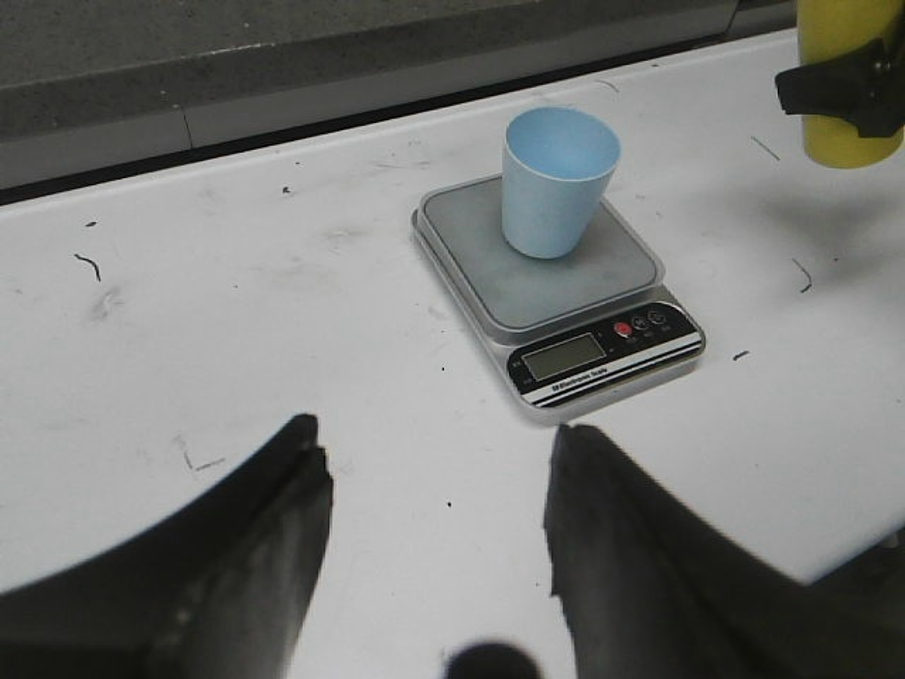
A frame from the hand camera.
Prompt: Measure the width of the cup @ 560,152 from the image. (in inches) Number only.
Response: 2.6

